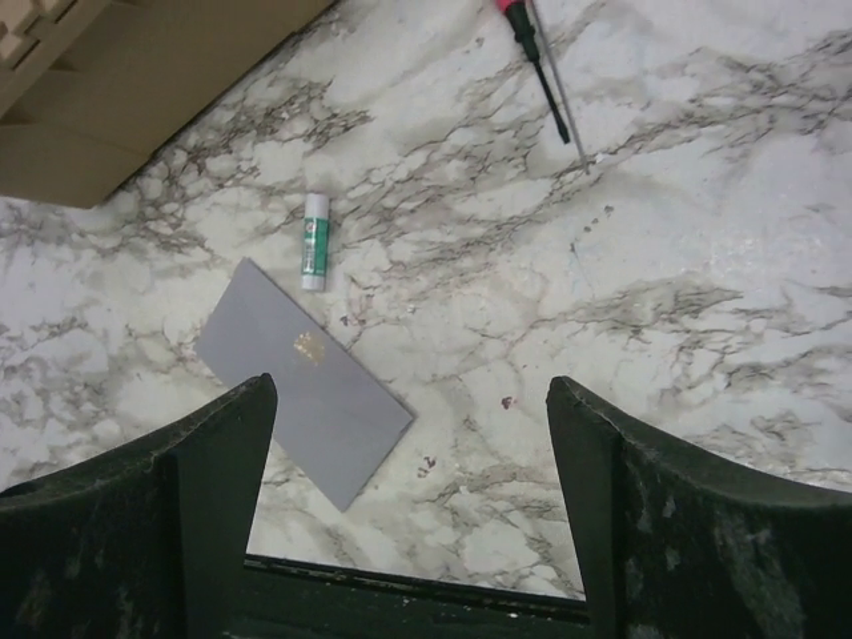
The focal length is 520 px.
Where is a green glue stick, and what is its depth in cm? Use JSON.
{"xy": [314, 245], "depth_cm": 44.1}
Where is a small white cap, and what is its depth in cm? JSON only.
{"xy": [314, 203], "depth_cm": 43.9}
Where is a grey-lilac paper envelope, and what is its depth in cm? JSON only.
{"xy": [338, 422], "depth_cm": 44.0}
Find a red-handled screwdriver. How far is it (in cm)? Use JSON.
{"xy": [519, 25], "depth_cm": 37.6}
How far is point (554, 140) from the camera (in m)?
0.378
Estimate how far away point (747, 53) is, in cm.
33.1
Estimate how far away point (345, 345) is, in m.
0.443
